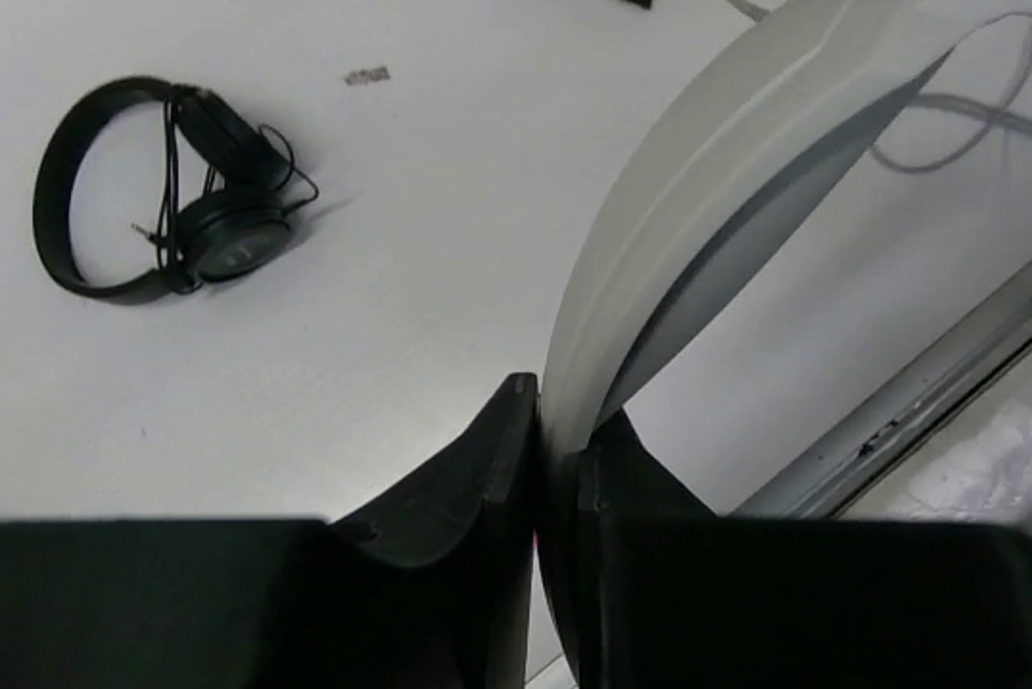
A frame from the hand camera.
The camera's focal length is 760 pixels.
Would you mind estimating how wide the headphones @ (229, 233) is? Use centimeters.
About 16.4 centimeters.

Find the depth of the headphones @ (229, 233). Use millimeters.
It's about 445 millimeters away.

